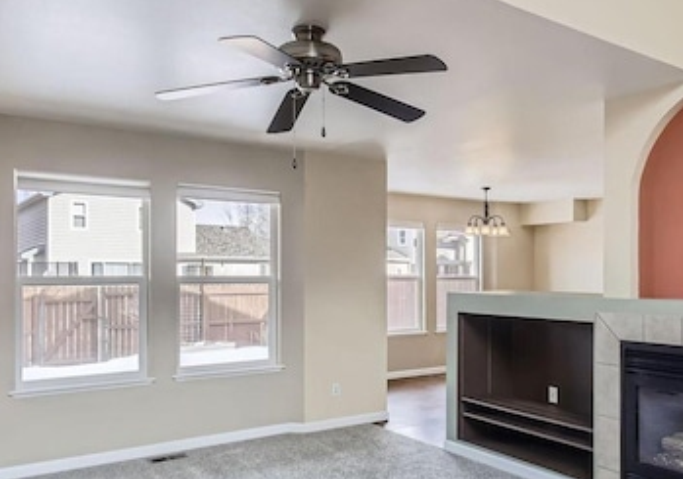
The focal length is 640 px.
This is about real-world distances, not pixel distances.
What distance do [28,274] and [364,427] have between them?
3.04 metres

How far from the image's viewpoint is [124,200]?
16.7 feet

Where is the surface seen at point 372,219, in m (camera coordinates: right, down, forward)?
(0.31, -0.17, 6.16)

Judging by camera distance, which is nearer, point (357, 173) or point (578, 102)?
point (578, 102)

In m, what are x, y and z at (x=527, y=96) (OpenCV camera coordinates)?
(1.16, -0.88, 4.05)

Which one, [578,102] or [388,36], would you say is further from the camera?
[578,102]

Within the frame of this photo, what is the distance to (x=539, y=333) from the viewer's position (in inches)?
191

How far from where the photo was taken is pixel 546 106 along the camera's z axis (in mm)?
4269

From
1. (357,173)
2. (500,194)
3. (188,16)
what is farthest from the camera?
(500,194)

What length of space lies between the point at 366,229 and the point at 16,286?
9.70 feet

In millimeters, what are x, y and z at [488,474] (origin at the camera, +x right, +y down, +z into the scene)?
(1028, 1641, 4311)

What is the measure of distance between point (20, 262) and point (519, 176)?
507 centimetres

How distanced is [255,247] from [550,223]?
565cm

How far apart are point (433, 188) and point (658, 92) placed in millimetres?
4658

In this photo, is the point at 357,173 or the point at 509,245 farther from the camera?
the point at 509,245

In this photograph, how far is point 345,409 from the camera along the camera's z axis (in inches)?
231

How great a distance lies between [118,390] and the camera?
490 centimetres

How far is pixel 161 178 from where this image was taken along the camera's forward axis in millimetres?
5166

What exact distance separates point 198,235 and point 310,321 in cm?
122

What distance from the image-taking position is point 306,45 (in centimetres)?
276

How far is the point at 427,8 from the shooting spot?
2.75 meters

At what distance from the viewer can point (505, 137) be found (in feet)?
17.3

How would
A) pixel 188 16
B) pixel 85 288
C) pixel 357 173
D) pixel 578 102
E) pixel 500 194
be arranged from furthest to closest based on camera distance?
pixel 500 194 → pixel 357 173 → pixel 85 288 → pixel 578 102 → pixel 188 16
